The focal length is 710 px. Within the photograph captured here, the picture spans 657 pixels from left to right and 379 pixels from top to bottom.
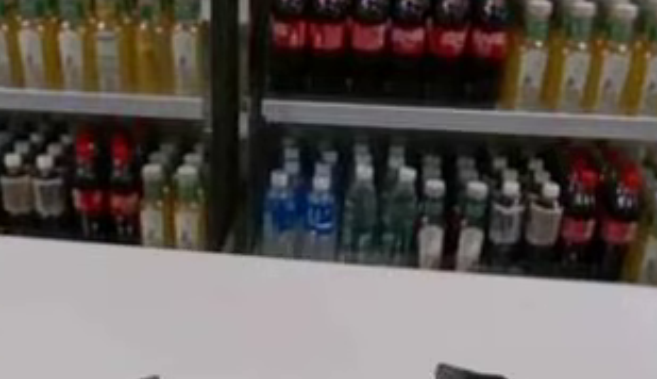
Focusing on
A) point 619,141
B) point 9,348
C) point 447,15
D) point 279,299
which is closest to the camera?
point 9,348

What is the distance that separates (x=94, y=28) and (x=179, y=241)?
1.429ft

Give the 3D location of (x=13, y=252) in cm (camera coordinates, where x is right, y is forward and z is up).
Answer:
(-27.8, 60.2, -5.5)

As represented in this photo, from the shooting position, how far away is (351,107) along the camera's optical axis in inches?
50.72

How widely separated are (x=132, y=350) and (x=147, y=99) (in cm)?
88.1

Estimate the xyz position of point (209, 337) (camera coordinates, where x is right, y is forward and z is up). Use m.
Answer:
(-0.089, 0.510, -0.109)

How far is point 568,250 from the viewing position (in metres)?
1.388

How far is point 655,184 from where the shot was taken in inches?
54.39

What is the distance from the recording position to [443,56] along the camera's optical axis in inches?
50.94

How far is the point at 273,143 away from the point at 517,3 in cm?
54.9

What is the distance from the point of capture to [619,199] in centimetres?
134.7

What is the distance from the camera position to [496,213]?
135.6 centimetres

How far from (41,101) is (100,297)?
885 mm

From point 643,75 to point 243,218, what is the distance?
0.761 metres

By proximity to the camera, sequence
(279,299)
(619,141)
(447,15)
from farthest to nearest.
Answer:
1. (619,141)
2. (447,15)
3. (279,299)

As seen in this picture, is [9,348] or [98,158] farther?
[98,158]

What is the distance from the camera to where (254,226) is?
138.4 cm

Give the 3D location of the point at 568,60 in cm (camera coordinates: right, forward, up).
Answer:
(41.6, 127.5, 22.2)

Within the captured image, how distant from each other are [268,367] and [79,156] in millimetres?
1021

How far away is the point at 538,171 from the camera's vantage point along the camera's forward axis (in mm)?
1428

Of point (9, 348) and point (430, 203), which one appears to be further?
point (430, 203)

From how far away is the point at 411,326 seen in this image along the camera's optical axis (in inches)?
21.21
